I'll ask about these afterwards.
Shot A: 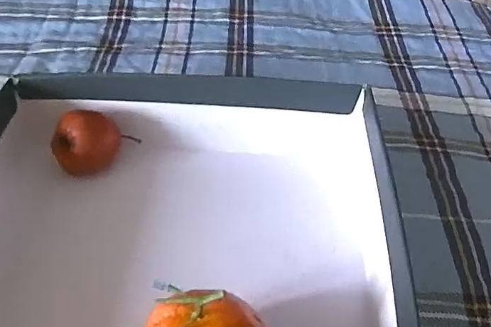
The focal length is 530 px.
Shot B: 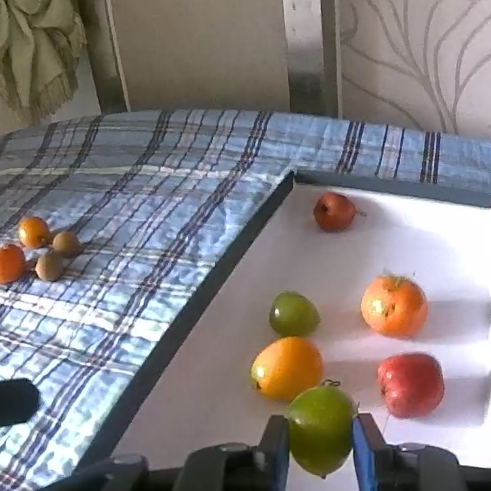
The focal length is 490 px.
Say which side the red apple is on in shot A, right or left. Left.
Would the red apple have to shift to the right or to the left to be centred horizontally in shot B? Left.
